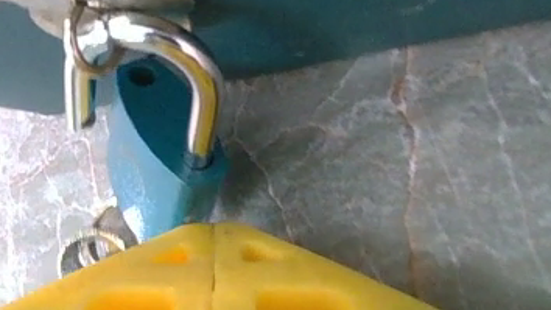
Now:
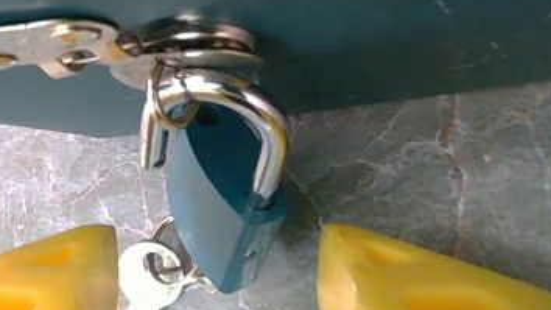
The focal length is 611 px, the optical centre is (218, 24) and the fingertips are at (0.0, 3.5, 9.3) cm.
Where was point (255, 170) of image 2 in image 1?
[189, 127]
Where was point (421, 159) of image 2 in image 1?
[372, 118]
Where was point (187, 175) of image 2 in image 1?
[123, 138]
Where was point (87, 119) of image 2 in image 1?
[28, 88]
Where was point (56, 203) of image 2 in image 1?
[6, 185]
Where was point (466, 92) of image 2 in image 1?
[418, 45]
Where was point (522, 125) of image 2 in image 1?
[475, 77]
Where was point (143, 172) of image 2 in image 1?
[93, 148]
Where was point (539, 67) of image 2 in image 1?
[491, 11]
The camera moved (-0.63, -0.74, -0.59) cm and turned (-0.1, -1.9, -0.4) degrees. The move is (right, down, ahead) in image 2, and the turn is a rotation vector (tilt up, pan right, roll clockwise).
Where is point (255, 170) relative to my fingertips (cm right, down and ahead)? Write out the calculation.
Match in image 1: (189, 127)
Lens distortion: small
Without the rotation = (189, 127) rotated by (0.1, 1.9, 0.4) degrees = (209, 126)
Disparity in x = 209 - 255 = -46 px
Pixels from centre = 209 - 218 = -9 px
Depth = (focal length * move right - pixels from centre * move ahead) / disparity = (611 * (-0.63) - (-9) * (-0.59)) / (-46) = (-384.93 - 5.31) / (-46) = -390.24 / (-46) = 8.5 cm
Right of the camera = (x - centre x) * depth / focal length = (255 - 218) * 8.5 / 611 = 0.5 cm
Down from the camera = (y - centre y) * depth / focal length = (170 - 24) * 8.5 / 611 = 2.0 cm
Offset = (right, down, depth) - fingertips = (0.5, 2.0, 8.5) - (0.0, 3.5, 9.3) = (0.5, -1.5, -0.8) cm
Between the fingers? maybe
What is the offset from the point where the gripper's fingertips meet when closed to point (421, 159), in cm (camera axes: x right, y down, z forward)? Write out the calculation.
Match in image 1: (372, 118)
Lens distortion: small
Without the rotation = (372, 118) rotated by (0.1, 1.9, 0.4) degrees = (393, 119)
Disparity in y = 119 - 159 = -40 px
Pixels from centre = 119 - 24 = 95 px
Depth = (focal length * move down - pixels from centre * move ahead) / disparity = (611 * (-0.74) - 95 * (-0.59)) / (-40) = (-452.14 - (-56.05)) / (-40) = -396.09 / (-40) = 9.9 cm
Right of the camera = (x - centre x) * depth / focal length = (421 - 218) * 9.9 / 611 = 3.3 cm
Down from the camera = (y - centre y) * depth / focal length = (159 - 24) * 9.9 / 611 = 2.2 cm
Offset = (right, down, depth) - fingertips = (3.3, 2.2, 9.9) - (0.0, 3.5, 9.3) = (3.3, -1.3, 0.6) cm
Between the fingers? maybe
